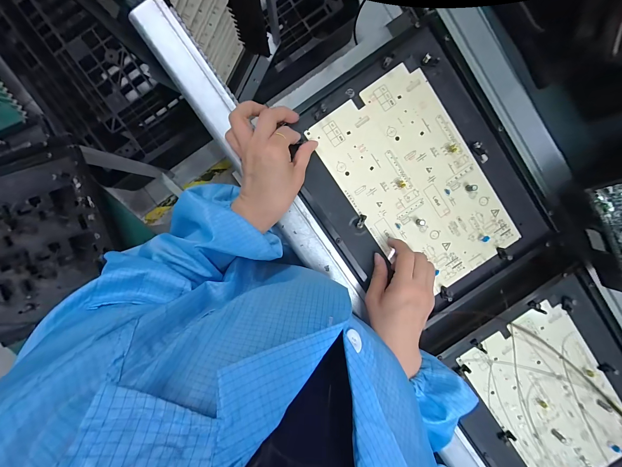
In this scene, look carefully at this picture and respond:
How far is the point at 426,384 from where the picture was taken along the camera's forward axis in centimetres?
31.1

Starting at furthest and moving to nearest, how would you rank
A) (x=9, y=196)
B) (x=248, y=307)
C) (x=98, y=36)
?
1. (x=98, y=36)
2. (x=9, y=196)
3. (x=248, y=307)

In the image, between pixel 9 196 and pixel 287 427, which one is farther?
pixel 9 196

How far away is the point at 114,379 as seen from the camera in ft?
0.55

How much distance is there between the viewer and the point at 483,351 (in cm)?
37.7

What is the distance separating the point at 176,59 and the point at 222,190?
170 mm

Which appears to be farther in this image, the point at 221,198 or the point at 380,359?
the point at 221,198

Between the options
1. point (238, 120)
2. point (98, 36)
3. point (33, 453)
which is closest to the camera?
point (33, 453)

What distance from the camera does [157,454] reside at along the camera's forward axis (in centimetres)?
13.8

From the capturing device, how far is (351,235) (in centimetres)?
36.7

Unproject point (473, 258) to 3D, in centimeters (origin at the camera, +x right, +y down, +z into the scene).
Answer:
(23.0, 3.5, 37.4)

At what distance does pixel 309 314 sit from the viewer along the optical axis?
0.24 m

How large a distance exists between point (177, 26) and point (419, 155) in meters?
0.35

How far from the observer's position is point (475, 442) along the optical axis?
39.5 cm

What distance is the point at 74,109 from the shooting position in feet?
2.81

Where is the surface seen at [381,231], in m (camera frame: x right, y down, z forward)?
(0.099, -0.003, 0.368)

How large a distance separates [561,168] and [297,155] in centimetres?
35.1

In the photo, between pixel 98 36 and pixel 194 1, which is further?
pixel 98 36

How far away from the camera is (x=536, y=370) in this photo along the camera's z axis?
392 millimetres

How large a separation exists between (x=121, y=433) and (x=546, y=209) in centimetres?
49.3

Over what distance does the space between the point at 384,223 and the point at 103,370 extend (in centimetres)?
32.4

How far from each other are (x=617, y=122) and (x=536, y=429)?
17.57 inches

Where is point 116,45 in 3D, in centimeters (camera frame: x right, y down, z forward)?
(-61.7, -59.8, 83.8)
